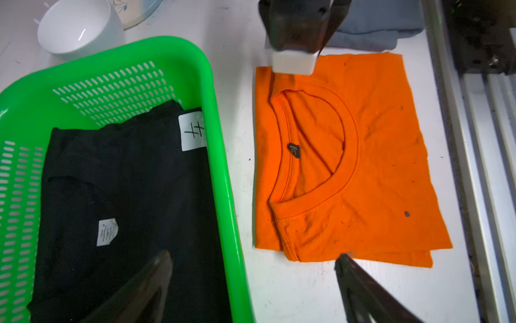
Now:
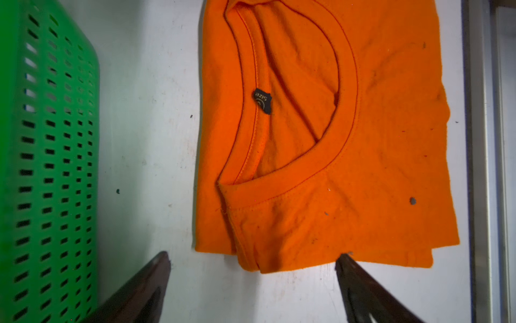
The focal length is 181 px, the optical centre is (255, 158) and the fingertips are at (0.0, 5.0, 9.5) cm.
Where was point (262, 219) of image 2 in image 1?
[299, 226]
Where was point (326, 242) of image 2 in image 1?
[344, 242]
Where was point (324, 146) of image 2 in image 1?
[337, 177]
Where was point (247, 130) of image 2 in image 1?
[285, 168]
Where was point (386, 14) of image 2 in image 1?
[373, 90]
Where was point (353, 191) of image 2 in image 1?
[361, 207]
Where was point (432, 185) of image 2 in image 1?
[423, 203]
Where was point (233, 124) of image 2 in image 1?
[276, 165]
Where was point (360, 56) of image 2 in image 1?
[357, 118]
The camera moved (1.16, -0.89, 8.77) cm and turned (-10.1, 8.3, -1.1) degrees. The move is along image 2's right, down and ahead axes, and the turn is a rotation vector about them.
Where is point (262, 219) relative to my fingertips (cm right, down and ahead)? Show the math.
Same point in image 1: (299, 226)
Lens distortion: small, but non-square pixels can throw off triangulation
Depth ~ 13.9 cm
Right of the camera ~ 0.5 cm
Down from the camera ~ 4.4 cm
Offset = (right, down, depth) - fingertips = (0.5, 4.4, 13.9) - (0.0, 5.0, 9.5) = (0.5, -0.6, 4.4) cm
Between the fingers? no
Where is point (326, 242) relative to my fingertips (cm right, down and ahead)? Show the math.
Same point in image 1: (344, 242)
Lens distortion: small
With the camera's turn undone = (344, 242) rotated by (10.1, -8.3, 1.1) degrees = (308, 204)
Shift in y = 204 - 242 = -38 px
Pixels from centre = 204 - 158 = 46 px
Depth = (focal length * move down - pixels from centre * move ahead) / shift = (181 * (-0.89) - 46 * 8.77) / (-38) = (-161.09 - 403.42) / (-38) = -564.51 / (-38) = 14.9 cm
Right of the camera ~ 5.8 cm
Down from the camera ~ 6.4 cm
Offset = (right, down, depth) - fingertips = (5.8, 6.4, 14.9) - (0.0, 5.0, 9.5) = (5.8, 1.4, 5.4) cm
Between the fingers? no
